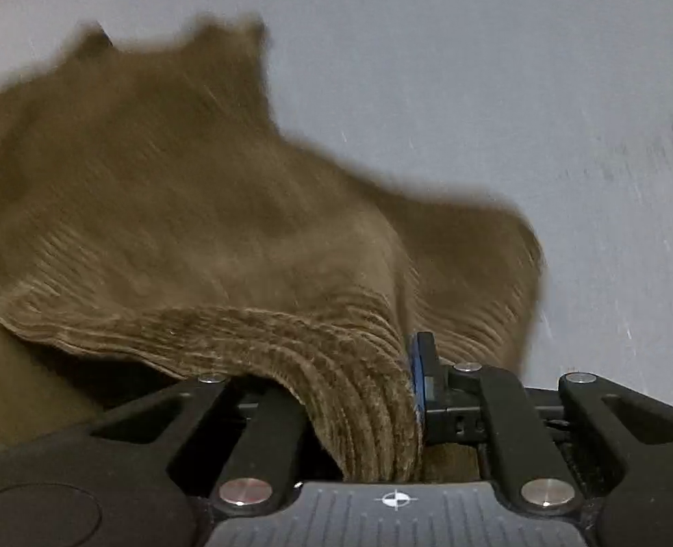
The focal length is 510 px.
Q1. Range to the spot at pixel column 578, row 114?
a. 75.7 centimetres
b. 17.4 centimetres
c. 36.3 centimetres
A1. c. 36.3 centimetres

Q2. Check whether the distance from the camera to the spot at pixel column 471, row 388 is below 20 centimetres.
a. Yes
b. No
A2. a. Yes

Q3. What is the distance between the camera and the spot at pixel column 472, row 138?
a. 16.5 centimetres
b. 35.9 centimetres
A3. b. 35.9 centimetres

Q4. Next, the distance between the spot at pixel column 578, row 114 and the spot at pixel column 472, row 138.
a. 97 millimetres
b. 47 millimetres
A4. a. 97 millimetres

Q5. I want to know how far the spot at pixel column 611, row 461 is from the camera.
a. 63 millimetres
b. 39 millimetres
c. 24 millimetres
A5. a. 63 millimetres

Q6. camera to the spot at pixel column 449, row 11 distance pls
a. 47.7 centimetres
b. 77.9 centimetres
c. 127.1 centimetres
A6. a. 47.7 centimetres

